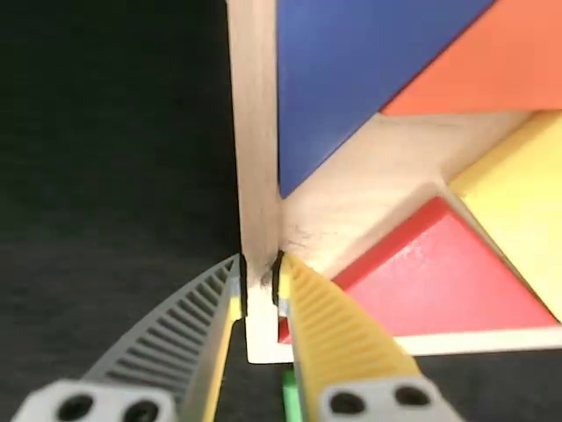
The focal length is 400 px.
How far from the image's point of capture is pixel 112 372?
0.08 m

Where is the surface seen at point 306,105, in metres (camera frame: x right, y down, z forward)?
(0.008, -0.023, 0.094)

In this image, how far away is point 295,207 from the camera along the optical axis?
114 mm

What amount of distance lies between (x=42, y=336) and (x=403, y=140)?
0.12m

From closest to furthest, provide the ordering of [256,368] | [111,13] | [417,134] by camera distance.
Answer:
[111,13] < [417,134] < [256,368]

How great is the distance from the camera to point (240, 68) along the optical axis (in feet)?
0.30

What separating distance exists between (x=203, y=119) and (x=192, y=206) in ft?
0.08

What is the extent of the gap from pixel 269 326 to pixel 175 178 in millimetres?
57

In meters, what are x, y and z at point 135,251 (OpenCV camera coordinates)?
(-0.038, 0.013, 0.111)

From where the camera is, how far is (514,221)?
4.45 inches

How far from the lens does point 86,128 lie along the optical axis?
0.10 m

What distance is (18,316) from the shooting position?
0.387ft

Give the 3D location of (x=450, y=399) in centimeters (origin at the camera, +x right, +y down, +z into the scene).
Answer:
(6.9, 7.4, 15.4)

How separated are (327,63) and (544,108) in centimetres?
5.6

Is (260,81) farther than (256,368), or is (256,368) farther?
(256,368)

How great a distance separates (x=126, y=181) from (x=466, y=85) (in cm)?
8.7

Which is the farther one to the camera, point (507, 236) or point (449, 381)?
point (449, 381)

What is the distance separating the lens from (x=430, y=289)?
122 mm

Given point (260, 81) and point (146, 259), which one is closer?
point (260, 81)

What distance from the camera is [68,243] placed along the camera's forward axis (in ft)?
0.35

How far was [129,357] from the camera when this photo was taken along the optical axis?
8.4 centimetres

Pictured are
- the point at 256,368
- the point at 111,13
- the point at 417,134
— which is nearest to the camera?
the point at 111,13

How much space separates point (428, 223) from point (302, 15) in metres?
0.07
